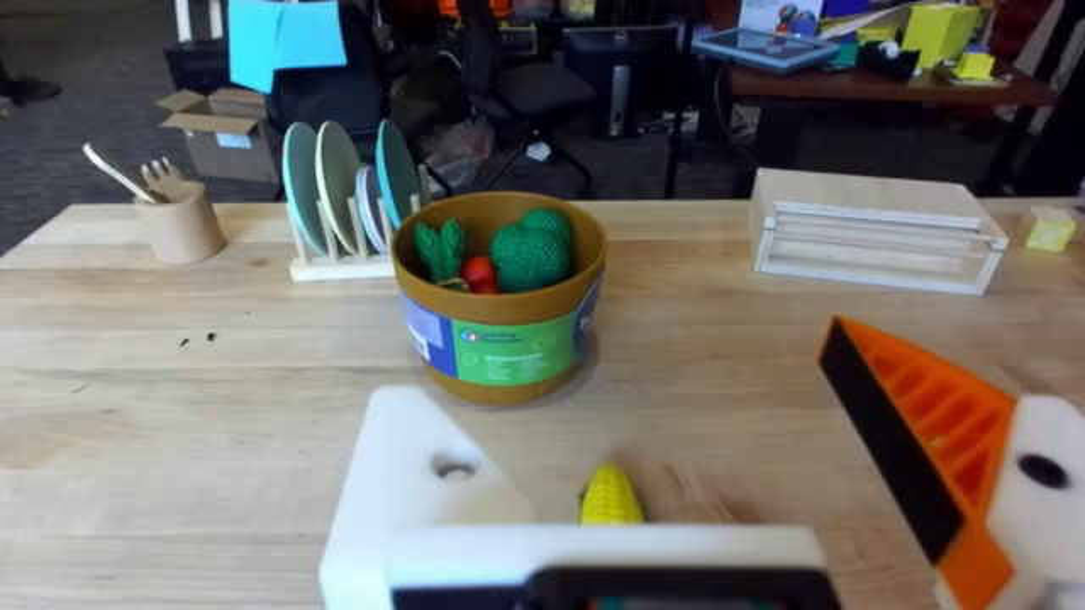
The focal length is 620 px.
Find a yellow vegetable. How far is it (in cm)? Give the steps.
Position in the image: (612, 497)
Edge pixels: (583, 494), (635, 492)
Size in the image = √((635 - 583)² + (494 - 492)²) = 52 px
True size ≈ 2.8 cm
Distance from the camera = focal length · true size / size in the image = 620 · 2.8 / 52 = 33.4 cm
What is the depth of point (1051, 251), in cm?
57.1
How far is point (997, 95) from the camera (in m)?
1.33
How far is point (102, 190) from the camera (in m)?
2.67
